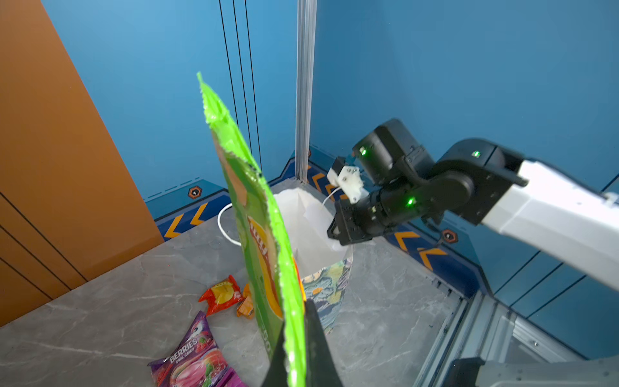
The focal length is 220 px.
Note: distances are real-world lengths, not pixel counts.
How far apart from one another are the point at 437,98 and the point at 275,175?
2.076 feet

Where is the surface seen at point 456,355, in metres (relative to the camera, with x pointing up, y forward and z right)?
(-0.354, 0.496, 0.355)

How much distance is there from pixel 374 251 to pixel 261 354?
1.377 feet

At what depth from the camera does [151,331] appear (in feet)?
1.681

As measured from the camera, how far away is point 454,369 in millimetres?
379

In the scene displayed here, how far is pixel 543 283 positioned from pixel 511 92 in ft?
1.351

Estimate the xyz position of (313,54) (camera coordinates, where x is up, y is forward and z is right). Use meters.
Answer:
(0.431, 0.737, 0.039)

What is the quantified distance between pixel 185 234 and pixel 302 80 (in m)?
0.648

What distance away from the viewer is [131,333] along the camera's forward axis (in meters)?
0.508

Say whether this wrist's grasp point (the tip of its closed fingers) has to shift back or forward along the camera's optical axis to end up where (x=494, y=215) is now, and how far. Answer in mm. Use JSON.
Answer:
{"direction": "forward", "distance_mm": 117}

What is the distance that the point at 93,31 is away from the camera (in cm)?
42.0

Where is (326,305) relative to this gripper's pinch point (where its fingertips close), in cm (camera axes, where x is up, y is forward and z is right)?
(-14.1, 29.0, 4.4)

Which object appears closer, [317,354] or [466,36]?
[317,354]

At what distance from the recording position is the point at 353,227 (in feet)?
1.126

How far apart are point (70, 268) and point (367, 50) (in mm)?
967

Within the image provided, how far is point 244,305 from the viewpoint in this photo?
54.7cm

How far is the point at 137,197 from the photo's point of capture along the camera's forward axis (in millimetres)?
607

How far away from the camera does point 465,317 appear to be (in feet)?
1.836

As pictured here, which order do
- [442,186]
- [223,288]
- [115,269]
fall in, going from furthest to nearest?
[115,269] > [223,288] > [442,186]

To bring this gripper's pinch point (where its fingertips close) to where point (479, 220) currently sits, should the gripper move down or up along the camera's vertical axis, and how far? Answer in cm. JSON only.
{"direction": "up", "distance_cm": 2.1}

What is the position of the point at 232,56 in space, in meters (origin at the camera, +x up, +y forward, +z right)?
(0.352, 0.615, -0.196)

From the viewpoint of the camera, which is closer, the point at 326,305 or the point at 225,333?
the point at 326,305

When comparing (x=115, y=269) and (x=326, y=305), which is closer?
(x=326, y=305)

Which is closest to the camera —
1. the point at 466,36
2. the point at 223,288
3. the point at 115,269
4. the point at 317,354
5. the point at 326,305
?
the point at 317,354

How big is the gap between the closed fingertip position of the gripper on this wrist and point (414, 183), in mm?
220

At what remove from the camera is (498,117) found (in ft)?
1.469

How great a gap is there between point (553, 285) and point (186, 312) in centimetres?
85.9
